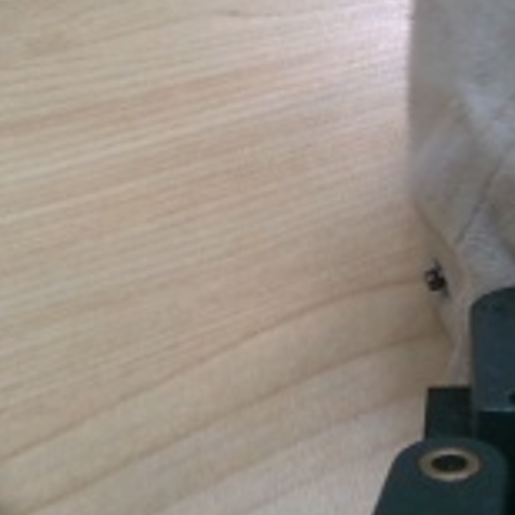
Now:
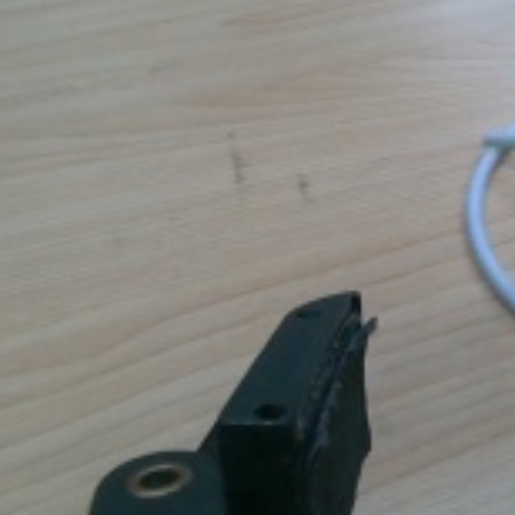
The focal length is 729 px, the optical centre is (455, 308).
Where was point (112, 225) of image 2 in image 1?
out of view
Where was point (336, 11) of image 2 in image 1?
out of view
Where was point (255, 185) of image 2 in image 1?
out of view
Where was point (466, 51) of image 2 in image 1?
out of view
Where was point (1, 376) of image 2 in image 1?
out of view
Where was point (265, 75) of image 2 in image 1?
out of view
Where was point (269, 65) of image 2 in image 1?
out of view
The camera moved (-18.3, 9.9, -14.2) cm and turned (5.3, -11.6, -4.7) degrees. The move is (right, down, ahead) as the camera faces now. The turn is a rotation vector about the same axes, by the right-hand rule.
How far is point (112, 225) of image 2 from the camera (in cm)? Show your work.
In image 1: out of view, so can't triangulate
Depth by eye ≈ 24.2 cm
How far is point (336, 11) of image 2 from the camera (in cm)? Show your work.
In image 1: out of view, so can't triangulate
Depth by eye ≈ 32.6 cm
